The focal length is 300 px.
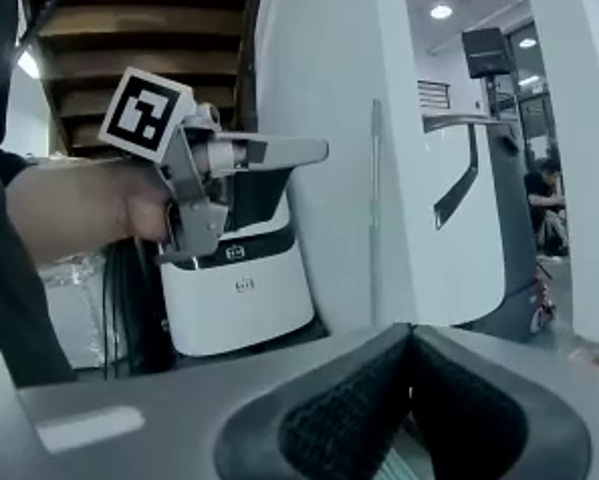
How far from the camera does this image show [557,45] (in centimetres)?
75.2

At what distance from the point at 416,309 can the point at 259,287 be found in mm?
698

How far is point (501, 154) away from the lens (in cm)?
104.4

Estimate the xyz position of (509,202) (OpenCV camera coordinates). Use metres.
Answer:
(0.865, -0.130, 1.064)

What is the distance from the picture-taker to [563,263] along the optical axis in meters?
1.755

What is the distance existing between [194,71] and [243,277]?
1312 millimetres

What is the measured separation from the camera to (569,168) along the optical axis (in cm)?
87.0

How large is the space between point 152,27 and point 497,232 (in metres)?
2.014

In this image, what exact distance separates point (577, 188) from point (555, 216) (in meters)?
1.562

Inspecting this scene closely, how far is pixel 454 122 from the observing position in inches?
39.20

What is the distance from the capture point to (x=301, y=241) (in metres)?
1.593

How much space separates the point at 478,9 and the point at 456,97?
7.447 ft

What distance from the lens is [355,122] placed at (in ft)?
2.683

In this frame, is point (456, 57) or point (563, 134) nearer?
point (563, 134)

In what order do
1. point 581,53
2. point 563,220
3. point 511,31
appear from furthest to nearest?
point 511,31, point 563,220, point 581,53

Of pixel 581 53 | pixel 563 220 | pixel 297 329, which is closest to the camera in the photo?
pixel 581 53

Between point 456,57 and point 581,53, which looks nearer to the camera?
point 581,53

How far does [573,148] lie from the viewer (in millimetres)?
828

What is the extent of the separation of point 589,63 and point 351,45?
0.934m

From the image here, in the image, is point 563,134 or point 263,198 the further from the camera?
point 563,134

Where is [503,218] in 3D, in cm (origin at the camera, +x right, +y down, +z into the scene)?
(81.3, -5.9, 104.9)

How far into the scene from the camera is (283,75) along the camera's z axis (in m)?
1.488

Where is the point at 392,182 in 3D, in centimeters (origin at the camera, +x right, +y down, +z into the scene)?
(21.8, -13.6, 70.2)
